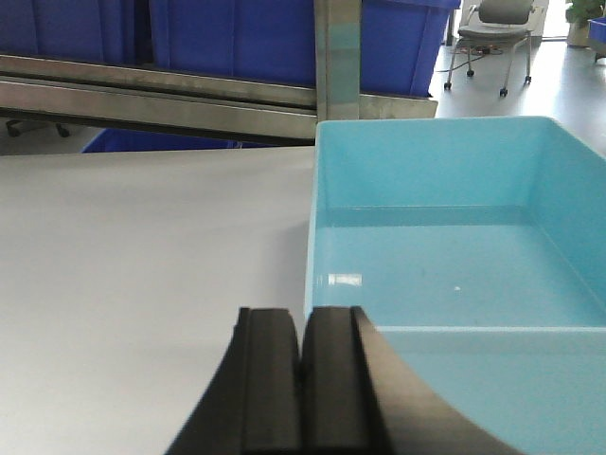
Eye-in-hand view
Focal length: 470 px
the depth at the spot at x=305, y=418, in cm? It's 7.8 centimeters away.
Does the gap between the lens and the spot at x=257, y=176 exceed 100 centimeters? No
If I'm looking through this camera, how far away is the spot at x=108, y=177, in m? Its depth is about 0.620 meters.
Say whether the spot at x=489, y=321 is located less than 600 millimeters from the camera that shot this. Yes
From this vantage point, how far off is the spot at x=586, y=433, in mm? The depth is 253 millimeters.
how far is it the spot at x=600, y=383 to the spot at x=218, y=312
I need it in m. That's roughly 0.269 meters.
